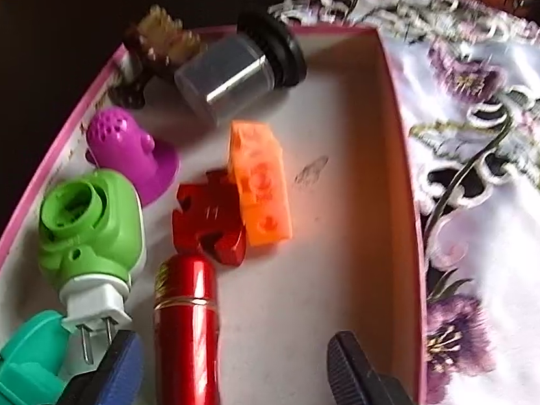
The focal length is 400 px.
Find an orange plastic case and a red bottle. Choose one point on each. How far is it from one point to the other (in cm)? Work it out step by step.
Orange plastic case: pixel (256, 155), depth ≈ 16.4 cm
Red bottle: pixel (184, 287), depth ≈ 14.8 cm
Offset in the image plane ≈ 5.9 cm
Depth offset = 16.4 - 14.8 = 1.6 cm
Distance = sqrt(offset in the image plane^2 + depth offset^2) = sqrt(5.9^2 + 1.6^2) = 6.1 cm
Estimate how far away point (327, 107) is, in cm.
23.2
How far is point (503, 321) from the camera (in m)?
0.146
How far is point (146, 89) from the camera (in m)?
0.273
